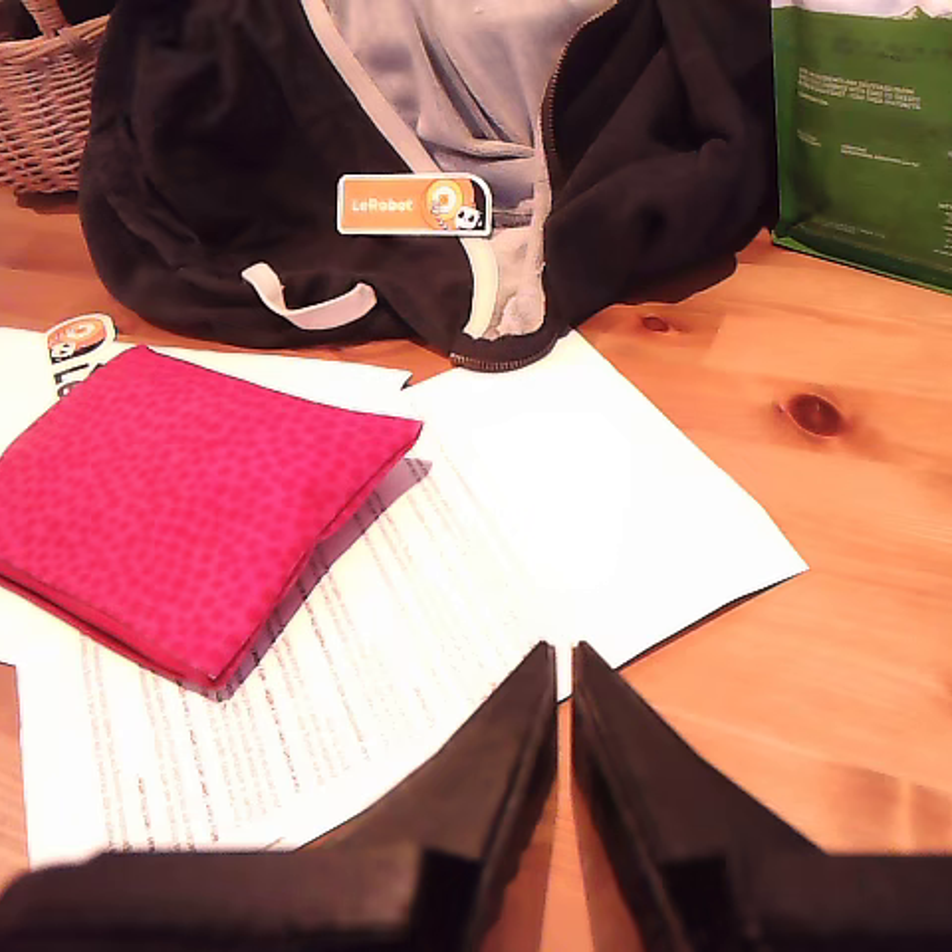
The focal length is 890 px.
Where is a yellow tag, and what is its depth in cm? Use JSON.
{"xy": [437, 203], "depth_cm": 54.0}
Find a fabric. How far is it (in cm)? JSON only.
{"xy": [163, 504], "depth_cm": 38.2}
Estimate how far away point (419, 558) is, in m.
0.38
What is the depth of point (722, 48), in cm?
45.9
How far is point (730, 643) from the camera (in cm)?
33.0
